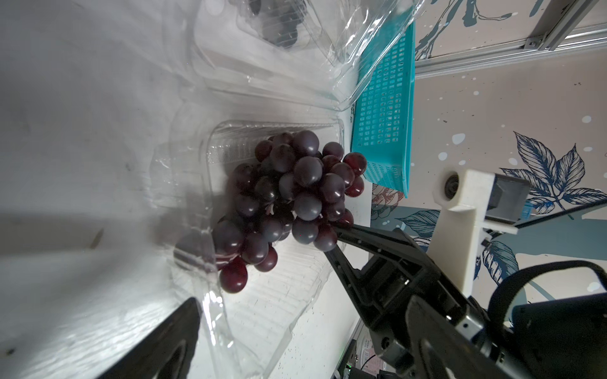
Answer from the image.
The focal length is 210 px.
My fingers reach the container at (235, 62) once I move 1.9 in left, 3.7 in up and 4.5 in forward.
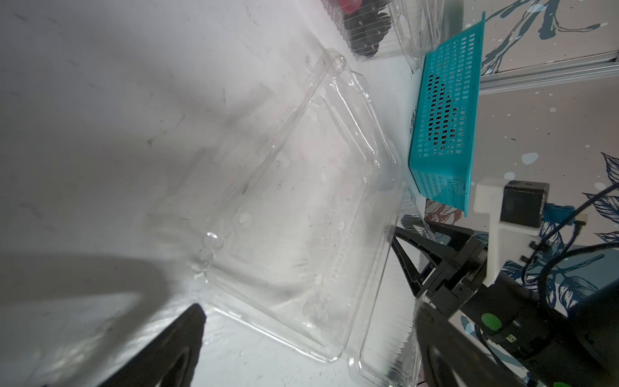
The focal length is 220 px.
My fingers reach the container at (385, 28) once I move 2.7 in right, 4.7 in up and 6.5 in forward.
